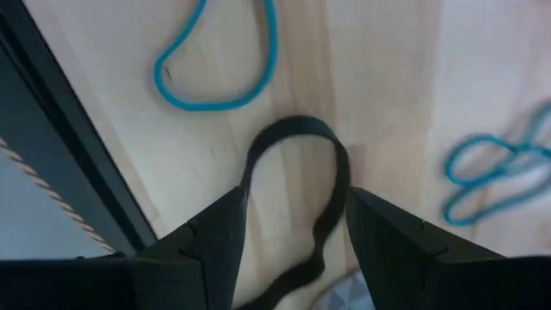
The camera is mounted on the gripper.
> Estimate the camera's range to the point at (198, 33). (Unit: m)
0.100 metres
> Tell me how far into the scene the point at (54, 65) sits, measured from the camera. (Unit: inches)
3.9 inches
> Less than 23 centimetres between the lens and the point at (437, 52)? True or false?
True
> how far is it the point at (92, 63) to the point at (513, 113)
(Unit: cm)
18.3 centimetres
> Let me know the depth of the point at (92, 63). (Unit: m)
0.101 metres
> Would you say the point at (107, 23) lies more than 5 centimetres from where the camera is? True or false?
True
